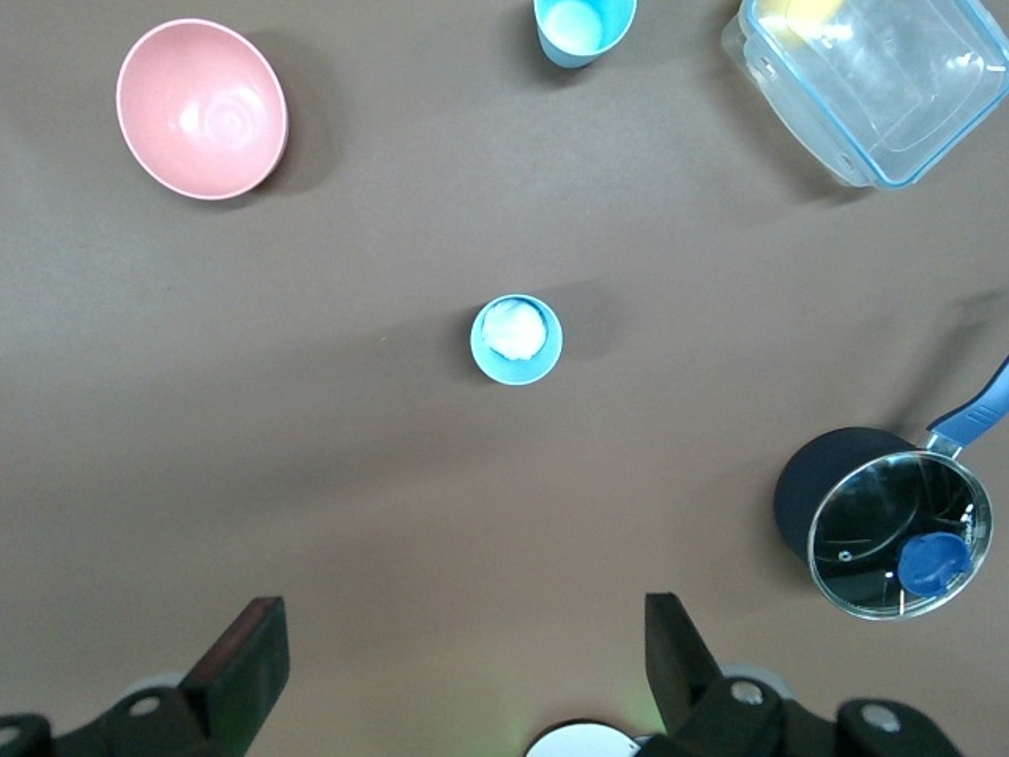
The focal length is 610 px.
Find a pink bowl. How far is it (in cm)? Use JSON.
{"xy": [201, 106], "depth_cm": 52.3}
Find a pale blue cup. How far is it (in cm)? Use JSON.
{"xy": [579, 30], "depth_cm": 52.1}
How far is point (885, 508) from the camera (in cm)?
59.3
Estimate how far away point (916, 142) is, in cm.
49.6
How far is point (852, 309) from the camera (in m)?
0.587
